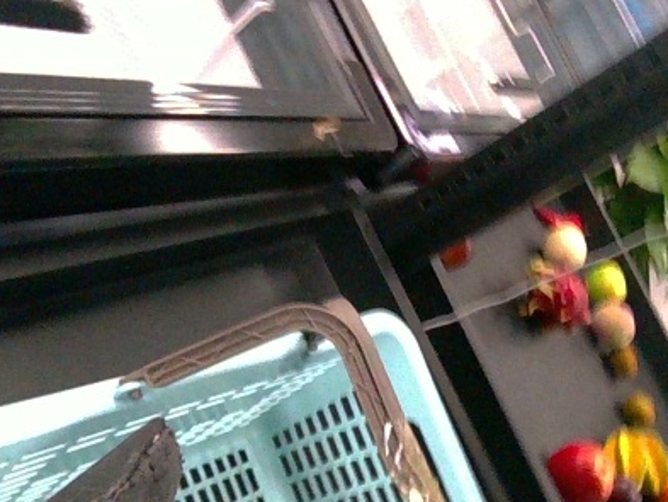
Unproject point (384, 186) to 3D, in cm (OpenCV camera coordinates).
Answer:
(6.4, -7.8, 84.2)

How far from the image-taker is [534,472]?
2.779ft

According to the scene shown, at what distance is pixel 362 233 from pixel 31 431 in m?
0.529

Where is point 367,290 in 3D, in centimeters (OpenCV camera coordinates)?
(4.2, 4.8, 81.5)

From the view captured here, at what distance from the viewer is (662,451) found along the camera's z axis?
1.197 meters

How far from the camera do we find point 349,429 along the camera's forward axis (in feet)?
1.966

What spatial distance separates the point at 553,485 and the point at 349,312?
0.754 metres

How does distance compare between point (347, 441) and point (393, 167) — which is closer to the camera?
point (347, 441)

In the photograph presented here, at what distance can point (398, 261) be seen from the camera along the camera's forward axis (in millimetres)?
863

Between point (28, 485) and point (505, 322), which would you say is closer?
point (28, 485)

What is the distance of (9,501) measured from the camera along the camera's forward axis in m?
0.429

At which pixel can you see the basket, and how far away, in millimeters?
[328,473], 617 millimeters

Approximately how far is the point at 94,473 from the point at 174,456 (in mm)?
16

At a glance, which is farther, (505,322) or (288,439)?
(505,322)

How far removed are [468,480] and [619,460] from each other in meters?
0.698

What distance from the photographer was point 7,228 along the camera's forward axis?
0.508 m

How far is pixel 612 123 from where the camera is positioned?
660 mm

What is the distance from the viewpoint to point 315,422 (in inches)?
24.47
